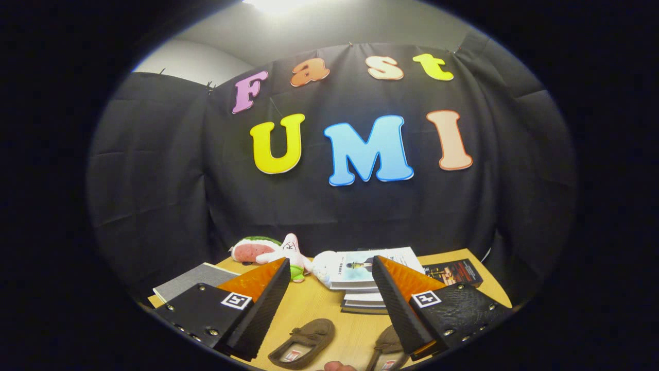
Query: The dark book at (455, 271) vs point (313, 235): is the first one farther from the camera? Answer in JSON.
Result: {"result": false}
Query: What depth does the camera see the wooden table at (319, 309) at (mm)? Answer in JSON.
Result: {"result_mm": 381}
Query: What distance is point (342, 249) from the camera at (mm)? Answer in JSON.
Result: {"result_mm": 761}
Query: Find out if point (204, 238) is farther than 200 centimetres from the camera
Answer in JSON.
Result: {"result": false}
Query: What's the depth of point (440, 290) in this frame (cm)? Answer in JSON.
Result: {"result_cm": 6.7}
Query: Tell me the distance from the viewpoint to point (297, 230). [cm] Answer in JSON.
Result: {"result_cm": 80.1}
